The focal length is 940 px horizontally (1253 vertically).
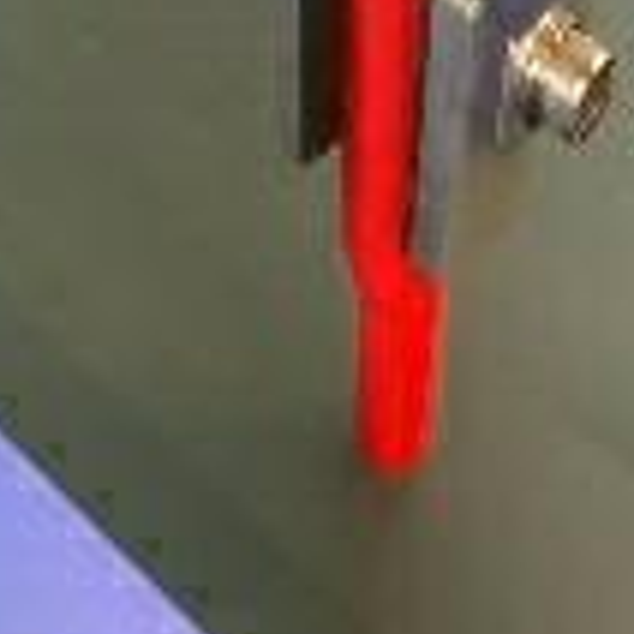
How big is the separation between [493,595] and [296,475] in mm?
44

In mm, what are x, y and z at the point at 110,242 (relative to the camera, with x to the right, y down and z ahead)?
(-49, -13, 226)

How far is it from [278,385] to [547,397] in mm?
59

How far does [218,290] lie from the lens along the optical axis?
219 mm

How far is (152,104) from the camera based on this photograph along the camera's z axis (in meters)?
0.249

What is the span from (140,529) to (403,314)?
64 mm

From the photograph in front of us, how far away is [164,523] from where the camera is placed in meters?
0.190

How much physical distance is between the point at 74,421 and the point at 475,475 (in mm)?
86

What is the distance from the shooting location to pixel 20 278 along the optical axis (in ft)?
0.728

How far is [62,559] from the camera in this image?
0.128 meters

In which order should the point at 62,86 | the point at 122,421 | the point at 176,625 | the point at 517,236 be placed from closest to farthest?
the point at 176,625 < the point at 122,421 < the point at 517,236 < the point at 62,86

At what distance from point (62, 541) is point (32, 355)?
0.290 ft

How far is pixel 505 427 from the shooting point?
0.200 metres

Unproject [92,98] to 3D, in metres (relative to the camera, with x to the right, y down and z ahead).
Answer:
(-0.059, -0.043, 0.250)

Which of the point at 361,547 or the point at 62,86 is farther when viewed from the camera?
the point at 62,86

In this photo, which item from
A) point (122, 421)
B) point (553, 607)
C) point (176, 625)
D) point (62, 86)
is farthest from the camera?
point (62, 86)

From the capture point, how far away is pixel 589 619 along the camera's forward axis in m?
0.179

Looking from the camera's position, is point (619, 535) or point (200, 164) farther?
point (200, 164)

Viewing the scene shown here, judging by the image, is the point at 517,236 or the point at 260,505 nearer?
the point at 260,505

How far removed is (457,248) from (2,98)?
15.6cm

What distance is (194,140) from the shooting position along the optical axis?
243 millimetres

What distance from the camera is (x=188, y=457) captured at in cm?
19.8

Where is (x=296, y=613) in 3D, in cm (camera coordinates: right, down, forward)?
(-0.4, 4.3, 18.1)
